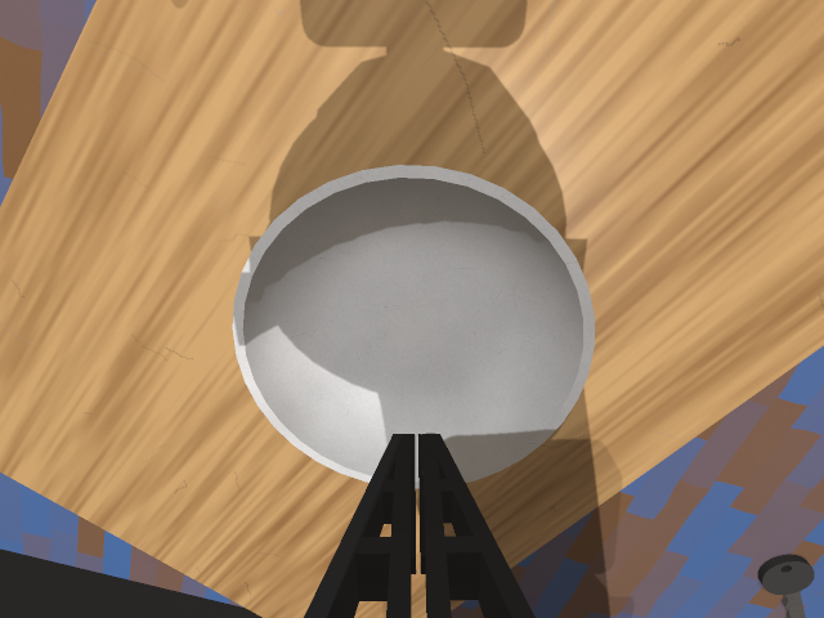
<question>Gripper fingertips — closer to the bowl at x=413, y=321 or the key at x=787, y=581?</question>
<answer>The bowl</answer>
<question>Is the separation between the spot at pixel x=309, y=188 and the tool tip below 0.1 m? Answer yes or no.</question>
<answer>Yes</answer>
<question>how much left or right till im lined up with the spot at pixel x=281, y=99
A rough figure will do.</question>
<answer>Left 0.04 m</answer>
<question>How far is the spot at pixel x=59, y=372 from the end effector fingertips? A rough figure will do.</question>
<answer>0.14 m</answer>
